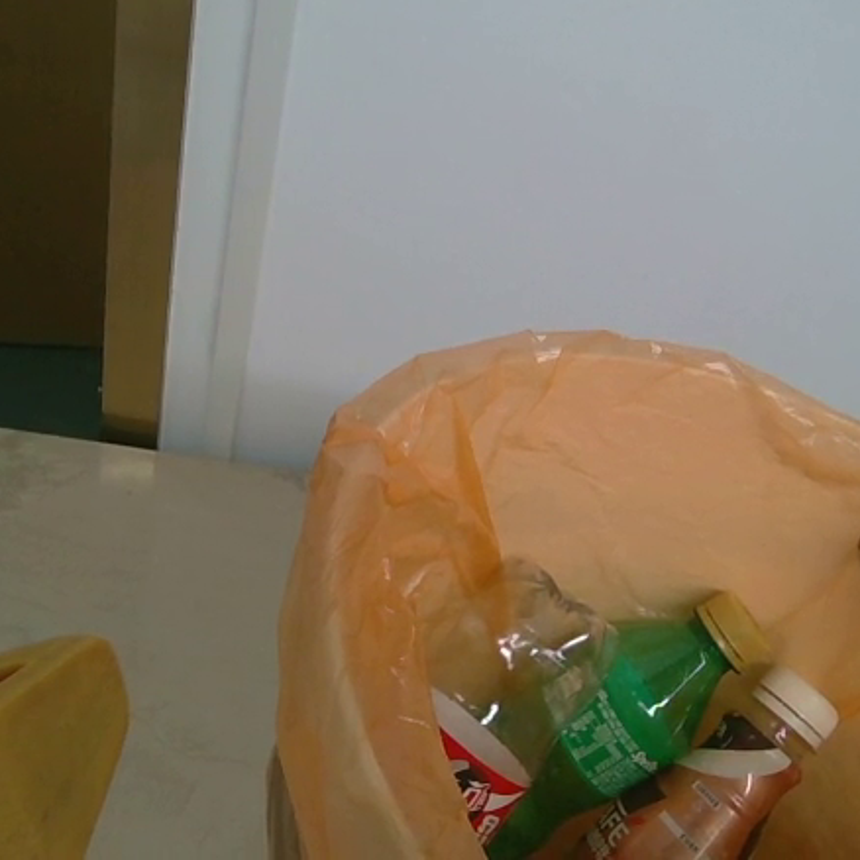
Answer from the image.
Operator: Suppose the image is cut down the middle and the two halves trade places. Would the yellow cap at pixel (727, 619) then sit in the left-hand half?
Robot: Yes.
Operator: Would at least one of these be false in the camera view: 'the yellow cap at pixel (727, 619) is left of the gripper', 'the gripper is right of the yellow cap at pixel (727, 619)'?
Robot: Yes.
Operator: Would pulling the orange bag at pixel (662, 476) to the right bring it closer to the centre of the photo?
Robot: No.
